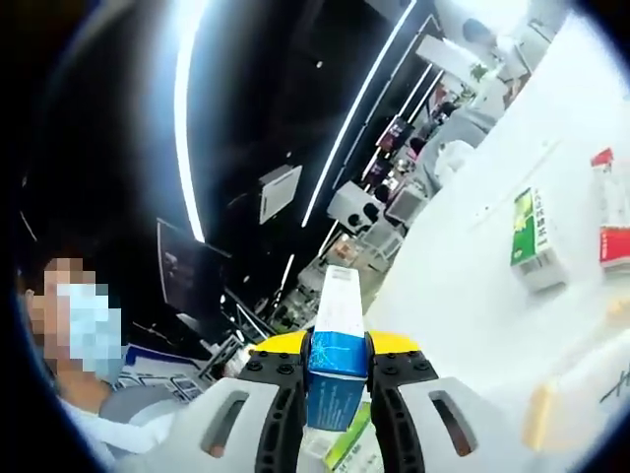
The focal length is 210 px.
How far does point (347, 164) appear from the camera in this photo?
16.747 ft

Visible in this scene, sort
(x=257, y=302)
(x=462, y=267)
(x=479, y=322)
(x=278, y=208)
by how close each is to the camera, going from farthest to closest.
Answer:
(x=257, y=302) → (x=278, y=208) → (x=462, y=267) → (x=479, y=322)

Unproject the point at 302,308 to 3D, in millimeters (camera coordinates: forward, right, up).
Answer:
(5149, -850, -1760)

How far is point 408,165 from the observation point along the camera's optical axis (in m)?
3.23

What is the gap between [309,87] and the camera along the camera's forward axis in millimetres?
2427

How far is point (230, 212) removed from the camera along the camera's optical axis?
293.3 cm

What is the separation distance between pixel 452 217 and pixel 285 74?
262.2 centimetres

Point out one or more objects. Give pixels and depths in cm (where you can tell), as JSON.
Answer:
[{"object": "red-and-white box", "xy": [611, 209]}, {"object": "white table", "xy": [472, 285], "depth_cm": 26.8}, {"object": "blue-and-white medicine box", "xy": [338, 340], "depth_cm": 10.1}, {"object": "green-and-white box", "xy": [533, 239]}]

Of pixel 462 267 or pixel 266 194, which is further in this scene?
pixel 266 194

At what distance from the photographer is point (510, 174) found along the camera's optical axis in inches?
12.59

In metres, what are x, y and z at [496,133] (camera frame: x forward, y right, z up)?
(0.527, 0.597, 0.397)

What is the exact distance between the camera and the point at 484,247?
29.6 centimetres

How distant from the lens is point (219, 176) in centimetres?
230.4

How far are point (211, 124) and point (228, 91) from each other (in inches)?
16.11

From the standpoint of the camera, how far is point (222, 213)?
2.79 m

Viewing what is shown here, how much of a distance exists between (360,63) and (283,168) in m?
2.43

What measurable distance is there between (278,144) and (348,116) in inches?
70.24

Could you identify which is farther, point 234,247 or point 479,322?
point 234,247
